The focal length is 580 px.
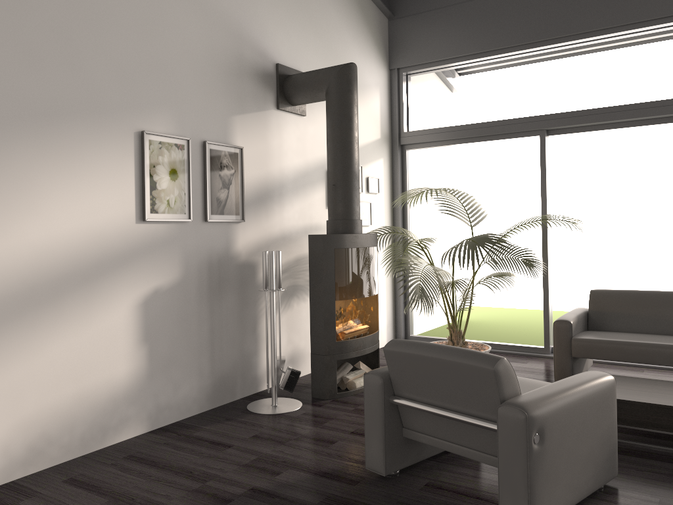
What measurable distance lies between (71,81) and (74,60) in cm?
13

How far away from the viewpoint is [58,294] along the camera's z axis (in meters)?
3.24

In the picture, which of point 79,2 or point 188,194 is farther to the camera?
point 188,194

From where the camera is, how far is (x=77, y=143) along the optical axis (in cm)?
335

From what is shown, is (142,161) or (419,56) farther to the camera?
(419,56)

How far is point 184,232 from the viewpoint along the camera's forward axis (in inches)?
158

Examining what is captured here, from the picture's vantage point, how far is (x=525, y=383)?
3.14 meters

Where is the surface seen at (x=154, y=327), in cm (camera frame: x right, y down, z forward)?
(-118, 63, 379)

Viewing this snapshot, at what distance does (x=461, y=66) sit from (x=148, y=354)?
444cm

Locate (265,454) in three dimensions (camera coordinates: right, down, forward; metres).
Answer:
(-0.41, 1.27, 3.31)

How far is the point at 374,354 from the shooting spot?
5.05 m

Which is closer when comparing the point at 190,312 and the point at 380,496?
the point at 380,496

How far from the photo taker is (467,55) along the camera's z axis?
20.0 feet

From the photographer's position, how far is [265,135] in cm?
474

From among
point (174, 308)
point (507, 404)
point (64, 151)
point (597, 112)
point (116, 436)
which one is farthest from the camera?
point (597, 112)

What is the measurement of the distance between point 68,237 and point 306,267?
2.28 metres

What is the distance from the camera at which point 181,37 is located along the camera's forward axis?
4021 millimetres

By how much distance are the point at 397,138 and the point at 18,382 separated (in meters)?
4.55

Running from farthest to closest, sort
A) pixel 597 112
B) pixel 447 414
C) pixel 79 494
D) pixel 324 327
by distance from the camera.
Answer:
pixel 597 112
pixel 324 327
pixel 79 494
pixel 447 414

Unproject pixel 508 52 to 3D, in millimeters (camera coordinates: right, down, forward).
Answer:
(1726, -1777, 5849)

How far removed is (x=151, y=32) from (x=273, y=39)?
4.20ft

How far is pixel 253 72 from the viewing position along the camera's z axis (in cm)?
464

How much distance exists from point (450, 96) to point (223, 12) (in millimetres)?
4408
